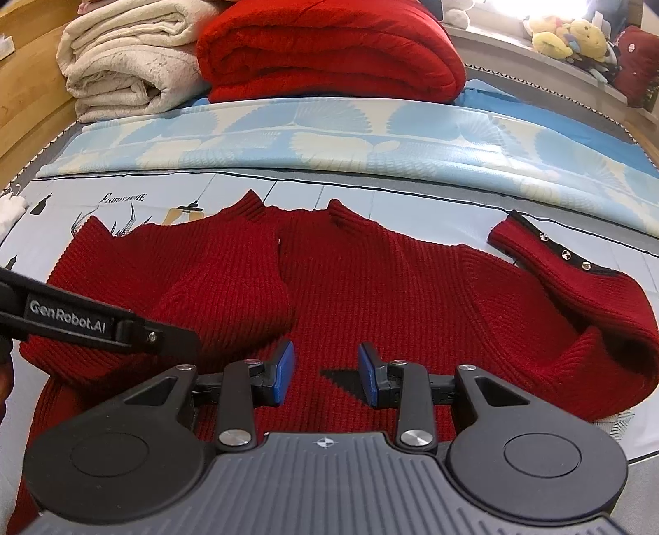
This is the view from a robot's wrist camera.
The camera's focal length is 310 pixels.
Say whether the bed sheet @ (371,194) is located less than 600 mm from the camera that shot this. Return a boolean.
true
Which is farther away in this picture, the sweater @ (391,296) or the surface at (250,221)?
The surface at (250,221) is more distant.
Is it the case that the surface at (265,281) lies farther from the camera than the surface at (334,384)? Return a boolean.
true
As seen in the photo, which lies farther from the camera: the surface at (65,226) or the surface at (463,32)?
The surface at (463,32) sits farther back.
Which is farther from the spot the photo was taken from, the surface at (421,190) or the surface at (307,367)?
The surface at (421,190) is the farther one.
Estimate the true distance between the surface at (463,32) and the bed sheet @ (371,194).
Around 865 mm, point to point.
